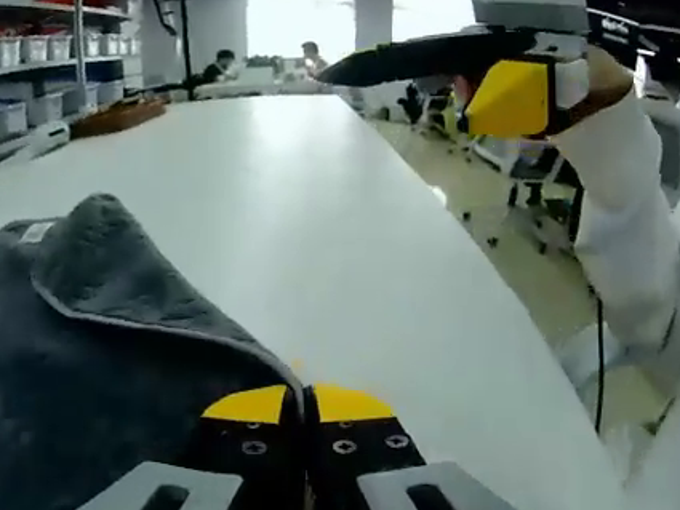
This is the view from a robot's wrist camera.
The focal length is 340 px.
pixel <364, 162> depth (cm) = 49
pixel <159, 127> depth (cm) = 81
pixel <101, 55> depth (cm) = 244
